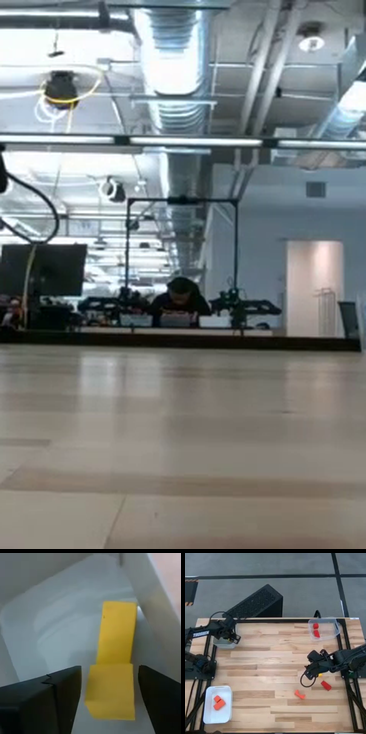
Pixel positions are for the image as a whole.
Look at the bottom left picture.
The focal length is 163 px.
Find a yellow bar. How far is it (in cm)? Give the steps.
Pixel: (116, 632)
Opposite edges: (100, 631), (133, 635)
Size in pixels = sqrt((133 - 100)^2 + (635 - 631)^2) = 33 px
True size ≈ 2.3 cm
Distance from the camera = focal length * true size / size in pixels = 163 * 2.3 / 33 = 11.4 cm
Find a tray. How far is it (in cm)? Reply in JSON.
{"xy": [23, 628], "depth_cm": 14.6}
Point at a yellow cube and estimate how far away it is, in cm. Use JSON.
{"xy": [111, 689], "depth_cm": 9.7}
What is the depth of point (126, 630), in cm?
11.1
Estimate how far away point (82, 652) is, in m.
0.140
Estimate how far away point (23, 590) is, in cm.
14.2
